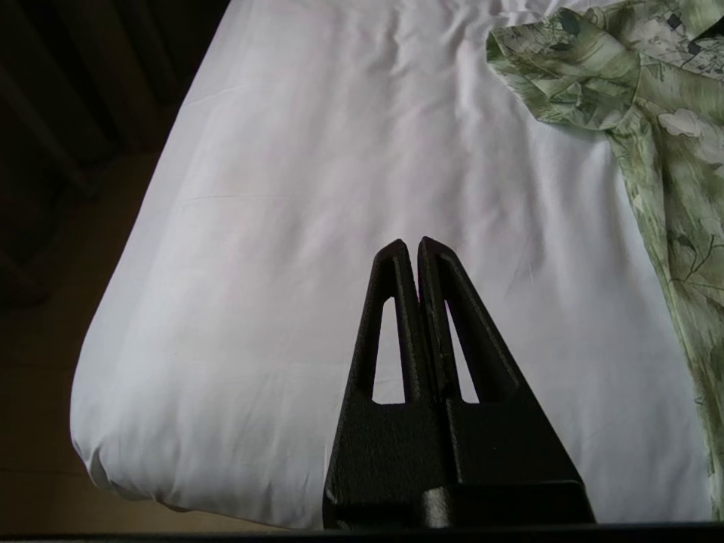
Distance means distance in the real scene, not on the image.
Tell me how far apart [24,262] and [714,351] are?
1.305m

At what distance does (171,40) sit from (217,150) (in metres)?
1.427

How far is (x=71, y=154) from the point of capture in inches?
49.99

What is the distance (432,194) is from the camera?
0.403 meters

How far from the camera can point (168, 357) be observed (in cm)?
30.8

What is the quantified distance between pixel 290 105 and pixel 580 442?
38.1 centimetres

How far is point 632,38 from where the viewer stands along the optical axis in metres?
0.526

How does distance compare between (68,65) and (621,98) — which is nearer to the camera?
(621,98)

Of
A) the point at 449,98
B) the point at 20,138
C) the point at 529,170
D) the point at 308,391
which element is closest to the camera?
the point at 308,391

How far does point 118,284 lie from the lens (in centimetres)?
34.1

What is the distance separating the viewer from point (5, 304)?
1094 millimetres

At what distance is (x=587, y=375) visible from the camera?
0.314m

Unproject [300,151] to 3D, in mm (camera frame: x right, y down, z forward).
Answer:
(-55, -107, 434)

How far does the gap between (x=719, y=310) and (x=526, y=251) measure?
136mm

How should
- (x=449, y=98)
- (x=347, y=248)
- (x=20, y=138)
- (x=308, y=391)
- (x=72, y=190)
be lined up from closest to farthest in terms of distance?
(x=308, y=391) → (x=347, y=248) → (x=449, y=98) → (x=20, y=138) → (x=72, y=190)

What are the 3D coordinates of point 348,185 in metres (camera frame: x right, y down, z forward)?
(-0.012, -0.072, 0.410)

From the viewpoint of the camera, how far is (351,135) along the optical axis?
1.473ft

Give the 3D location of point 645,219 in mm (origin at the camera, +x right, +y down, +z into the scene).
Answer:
(221, -41, 374)

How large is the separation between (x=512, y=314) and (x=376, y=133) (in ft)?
0.704

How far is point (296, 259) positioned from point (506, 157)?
211 mm

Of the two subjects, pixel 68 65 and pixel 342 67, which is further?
pixel 68 65

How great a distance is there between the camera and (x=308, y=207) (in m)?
0.393

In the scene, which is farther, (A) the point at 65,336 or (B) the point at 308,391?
(A) the point at 65,336
